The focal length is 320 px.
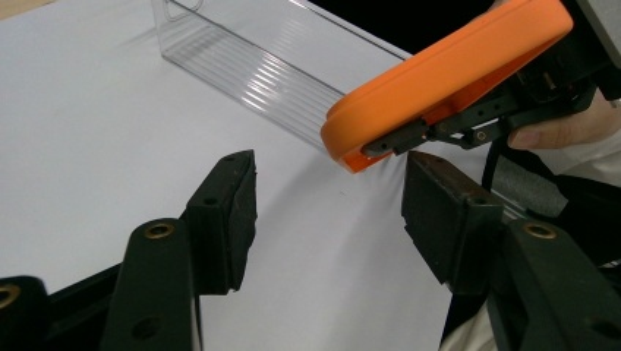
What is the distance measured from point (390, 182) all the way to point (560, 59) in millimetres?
175

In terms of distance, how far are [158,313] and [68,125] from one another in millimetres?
290

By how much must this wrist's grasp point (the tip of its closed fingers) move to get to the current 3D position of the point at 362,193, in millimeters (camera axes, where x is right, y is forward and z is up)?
(39, 188, -15)

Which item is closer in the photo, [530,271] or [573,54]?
[530,271]

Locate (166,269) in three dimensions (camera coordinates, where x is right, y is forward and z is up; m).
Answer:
(-0.028, 0.061, -0.018)

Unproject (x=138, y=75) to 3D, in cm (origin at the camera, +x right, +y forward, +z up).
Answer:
(-17.3, 31.8, 10.1)

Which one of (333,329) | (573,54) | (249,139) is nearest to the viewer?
(573,54)

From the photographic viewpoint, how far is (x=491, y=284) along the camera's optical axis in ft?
0.256

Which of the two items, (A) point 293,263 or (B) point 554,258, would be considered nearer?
(B) point 554,258

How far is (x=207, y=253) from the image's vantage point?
3.06 inches

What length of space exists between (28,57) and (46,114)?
0.255ft

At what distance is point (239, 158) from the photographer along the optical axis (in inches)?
3.96

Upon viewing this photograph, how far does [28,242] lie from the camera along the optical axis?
0.211 meters

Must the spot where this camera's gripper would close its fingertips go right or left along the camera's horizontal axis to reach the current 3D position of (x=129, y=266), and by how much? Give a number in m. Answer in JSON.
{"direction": "left", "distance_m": 0.045}

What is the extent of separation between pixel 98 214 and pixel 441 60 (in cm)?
24.9

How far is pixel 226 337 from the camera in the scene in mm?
207

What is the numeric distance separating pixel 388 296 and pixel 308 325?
0.227 feet

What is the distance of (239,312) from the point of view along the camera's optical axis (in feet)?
0.714

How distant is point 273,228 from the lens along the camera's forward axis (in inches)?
10.18

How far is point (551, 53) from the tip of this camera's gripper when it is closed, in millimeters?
144

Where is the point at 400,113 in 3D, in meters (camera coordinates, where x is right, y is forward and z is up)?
(0.025, 0.089, 0.017)

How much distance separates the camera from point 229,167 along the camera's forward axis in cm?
9.5

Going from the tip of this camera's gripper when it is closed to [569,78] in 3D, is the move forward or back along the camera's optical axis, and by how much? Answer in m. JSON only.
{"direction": "forward", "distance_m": 0.050}

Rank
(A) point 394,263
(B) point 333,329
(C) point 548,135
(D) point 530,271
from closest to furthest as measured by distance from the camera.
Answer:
(D) point 530,271 → (C) point 548,135 → (B) point 333,329 → (A) point 394,263

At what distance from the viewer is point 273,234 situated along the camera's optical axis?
0.256m

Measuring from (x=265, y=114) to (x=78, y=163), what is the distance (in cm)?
16.6

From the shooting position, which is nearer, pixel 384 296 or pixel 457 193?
pixel 457 193
